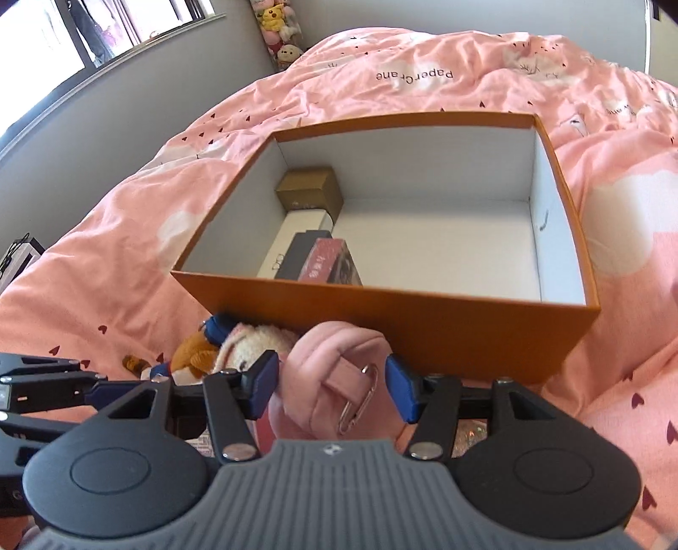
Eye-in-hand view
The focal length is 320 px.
(1) Taking the spot at column 590, row 401 as the reference, how far behind it is the spot at column 197, row 68 in depth? Reply in plain English.
Solution: By about 48.6 in.
(2) Taking the spot at column 137, row 182 as the reference, how far behind it is the spot at column 100, row 182 in depth? Reply in plain English.
Solution: By about 28.0 in.
(3) Taking the spot at column 442, row 272 as the reference, how far behind it is the spot at column 302, row 188 in depth? Reply in plain English.
Solution: By about 2.0 in.
(4) How far away from the viewer does the spot at column 78, row 274 sit? Reply in plain English.
Solution: Depth: 10.6 in.
(5) Between the spot at column 137, row 182 and the spot at column 442, row 272, what's the distance? Reply in plain English.
Solution: Around 18.4 in.
